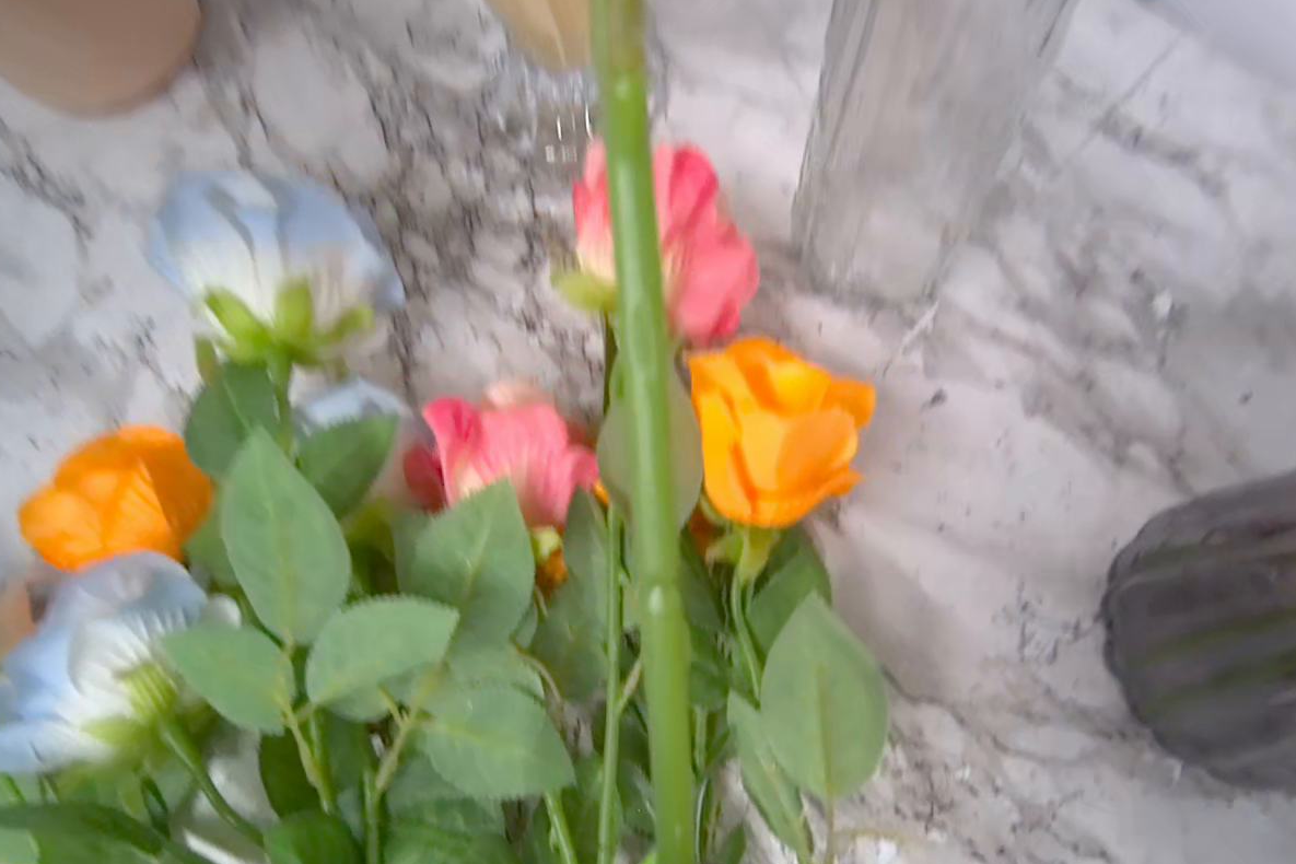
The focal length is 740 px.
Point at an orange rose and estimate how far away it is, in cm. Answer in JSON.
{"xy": [127, 495], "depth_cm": 26.4}
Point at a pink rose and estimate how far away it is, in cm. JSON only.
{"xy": [710, 263], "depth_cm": 26.5}
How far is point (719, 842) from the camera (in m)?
0.267
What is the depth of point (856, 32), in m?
0.235
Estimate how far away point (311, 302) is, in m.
0.245
